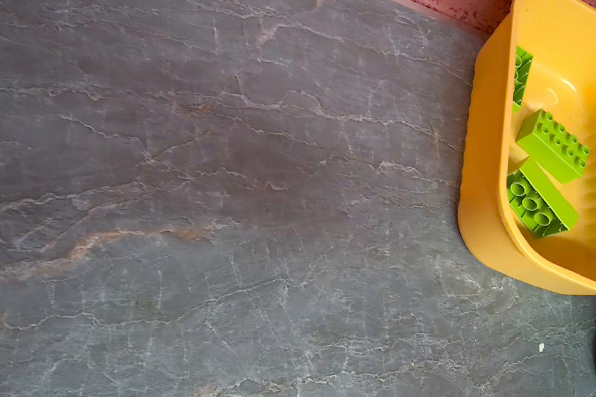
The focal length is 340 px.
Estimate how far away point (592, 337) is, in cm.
31.2
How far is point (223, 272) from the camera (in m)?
0.231
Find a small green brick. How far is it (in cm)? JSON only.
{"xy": [545, 139], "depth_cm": 31.6}
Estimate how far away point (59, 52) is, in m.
0.232
